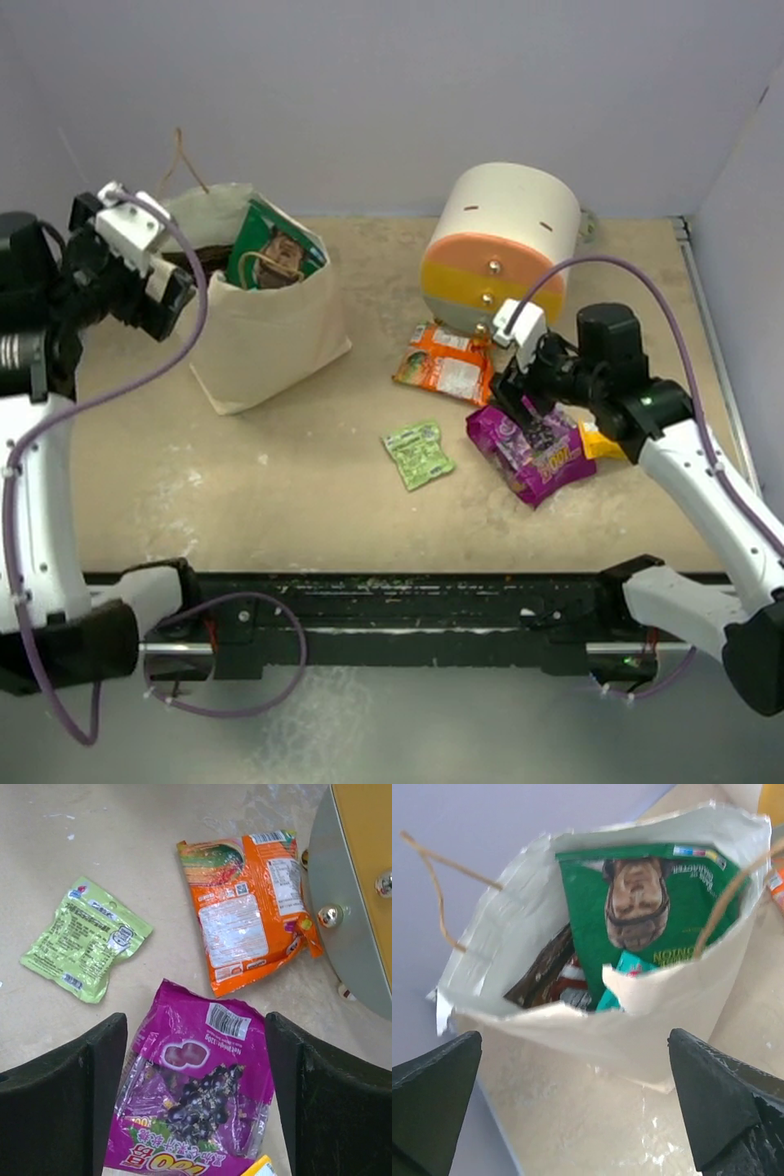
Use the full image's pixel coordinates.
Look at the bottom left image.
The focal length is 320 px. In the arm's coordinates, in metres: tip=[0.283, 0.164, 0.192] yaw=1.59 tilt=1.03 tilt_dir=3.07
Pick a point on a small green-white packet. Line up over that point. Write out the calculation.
Small green-white packet: pixel (86, 939)
Going straight down, the gripper lands at: (175, 1021)
Error right in the image ≈ -0.082 m
Error up in the image ≈ 0.079 m
Image right, in the arm's axes = (cos(yaw), sin(yaw)) = (cos(1.59), sin(1.59)) = (-0.019, 1.000)
Image up, in the arm's axes = (-sin(yaw), cos(yaw)) = (-1.000, -0.019)
Move = error right * image right + error up * image up = -0.082 * (-0.019, 1.000) + 0.079 * (-1.000, -0.019) = (-0.077, -0.084) m
Target = tip + move = (0.283, 0.164) + (-0.077, -0.084) = (0.206, 0.080) m
Distance to move = sqrt((-0.077)^2 + (-0.084)^2) = 0.114 m
Lined up to begin with (within 0.02 m)? 0.114 >= 0.02, so no
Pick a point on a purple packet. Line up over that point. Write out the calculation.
Purple packet: pixel (197, 1094)
Going straight down, the gripper lands at: (175, 1021)
Error right in the image ≈ 0.020 m
Error up in the image ≈ -0.061 m
Image right, in the arm's axes = (cos(yaw), sin(yaw)) = (cos(1.59), sin(1.59)) = (-0.019, 1.000)
Image up, in the arm's axes = (-sin(yaw), cos(yaw)) = (-1.000, -0.019)
Move = error right * image right + error up * image up = 0.020 * (-0.019, 1.000) + (-0.061) * (-1.000, -0.019) = (0.061, 0.021) m
Target = tip + move = (0.283, 0.164) + (0.061, 0.021) = (0.344, 0.185) m
Distance to move = sqrt(0.061^2 + 0.021^2) = 0.065 m
Lined up to begin with (within 0.02 m)? 0.065 >= 0.02, so no
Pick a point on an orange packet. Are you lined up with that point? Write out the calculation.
Orange packet: pixel (250, 906)
Going straight down, the gripper lands at: (175, 1021)
Error right in the image ≈ 0.077 m
Error up in the image ≈ 0.113 m
Image right, in the arm's axes = (cos(yaw), sin(yaw)) = (cos(1.59), sin(1.59)) = (-0.019, 1.000)
Image up, in the arm's axes = (-sin(yaw), cos(yaw)) = (-1.000, -0.019)
Move = error right * image right + error up * image up = 0.077 * (-0.019, 1.000) + 0.113 * (-1.000, -0.019) = (-0.114, 0.075) m
Target = tip + move = (0.283, 0.164) + (-0.114, 0.075) = (0.169, 0.239) m
Distance to move = sqrt((-0.114)^2 + 0.075^2) = 0.136 m
Lined up (within 0.02 m)? 0.136 >= 0.02, so no
